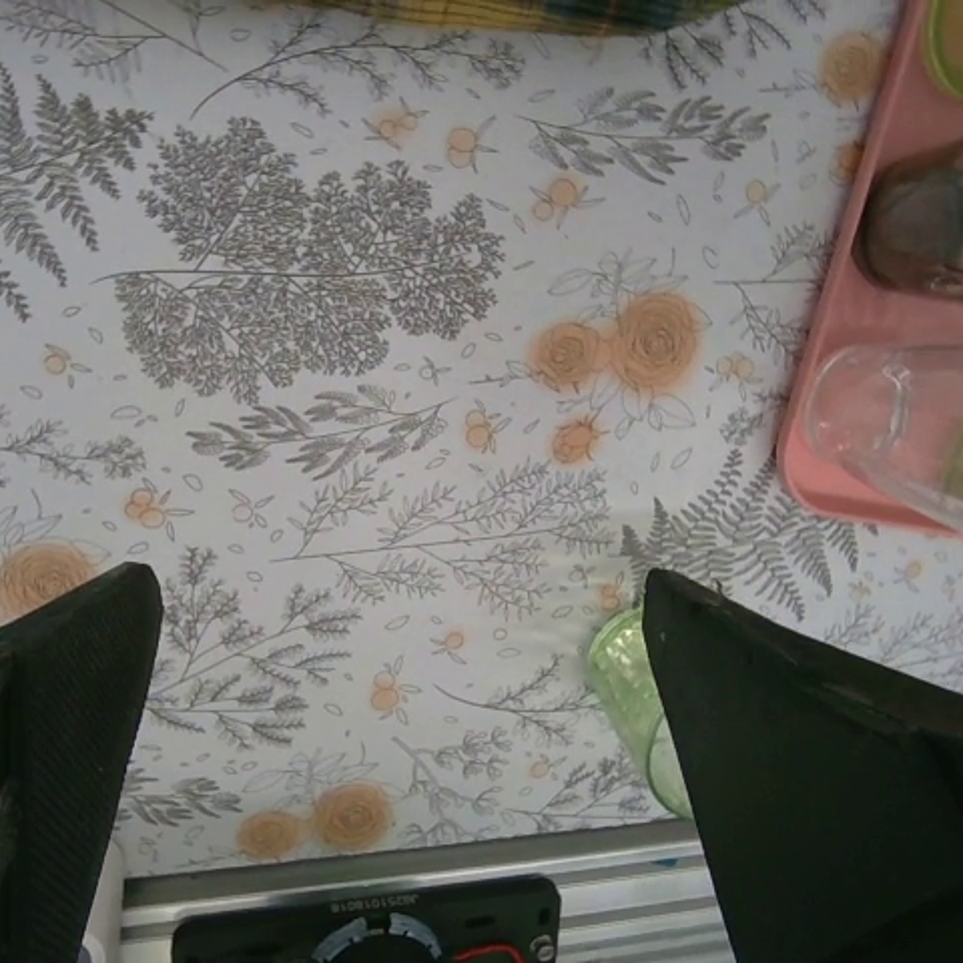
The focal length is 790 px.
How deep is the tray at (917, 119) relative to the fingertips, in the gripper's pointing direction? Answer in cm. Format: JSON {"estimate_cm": 26.3}
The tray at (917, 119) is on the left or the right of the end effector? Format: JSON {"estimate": "right"}
